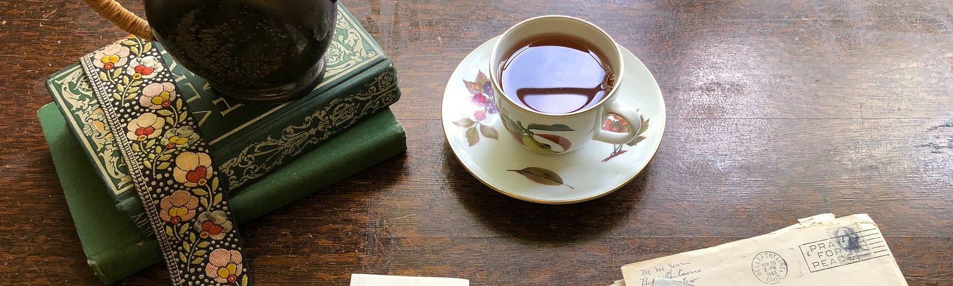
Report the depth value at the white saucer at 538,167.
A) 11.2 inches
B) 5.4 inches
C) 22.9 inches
C)
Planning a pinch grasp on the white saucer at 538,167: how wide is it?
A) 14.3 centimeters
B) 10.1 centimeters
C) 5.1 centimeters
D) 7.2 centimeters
A)
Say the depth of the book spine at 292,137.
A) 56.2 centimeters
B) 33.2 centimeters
A)
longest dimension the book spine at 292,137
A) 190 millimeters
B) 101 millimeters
A)
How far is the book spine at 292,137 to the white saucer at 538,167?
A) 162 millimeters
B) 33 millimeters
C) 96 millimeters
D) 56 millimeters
A)
